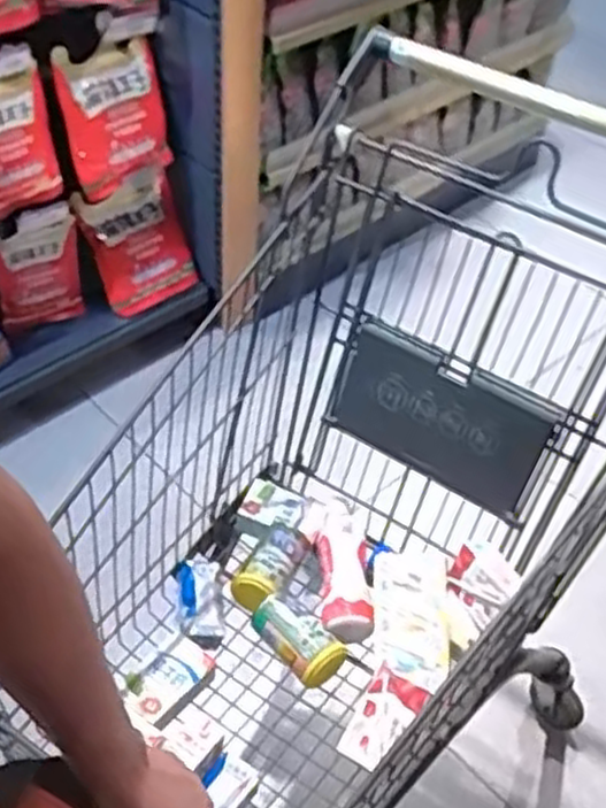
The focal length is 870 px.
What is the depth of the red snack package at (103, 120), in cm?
167.4
